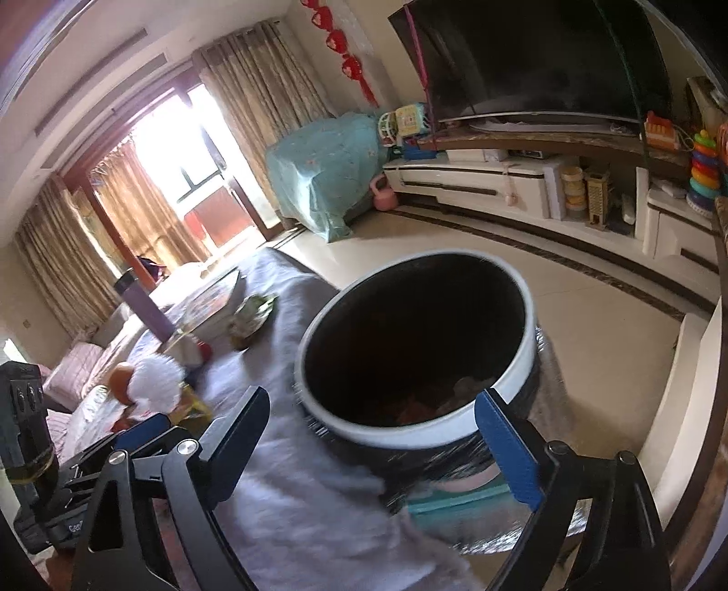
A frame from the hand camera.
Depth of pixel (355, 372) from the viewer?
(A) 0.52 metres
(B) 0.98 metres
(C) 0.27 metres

(C)

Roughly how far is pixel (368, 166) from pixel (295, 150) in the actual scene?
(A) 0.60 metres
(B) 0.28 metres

(A)

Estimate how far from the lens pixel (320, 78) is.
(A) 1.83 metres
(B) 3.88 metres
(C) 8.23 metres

(A)

